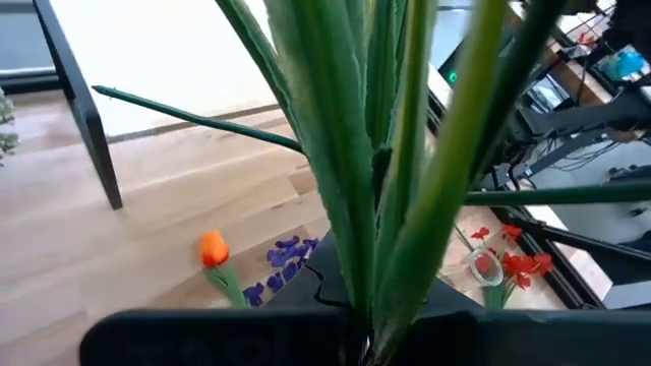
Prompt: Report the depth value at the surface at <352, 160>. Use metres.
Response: 0.061 metres

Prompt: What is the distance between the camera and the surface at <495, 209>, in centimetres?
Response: 67.2 centimetres

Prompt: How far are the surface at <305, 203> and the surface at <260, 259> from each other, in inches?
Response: 4.5 inches

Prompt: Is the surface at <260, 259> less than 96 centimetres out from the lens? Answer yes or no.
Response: yes

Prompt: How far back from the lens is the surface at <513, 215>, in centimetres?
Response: 65.7 centimetres

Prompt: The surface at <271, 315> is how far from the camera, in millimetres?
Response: 35 millimetres

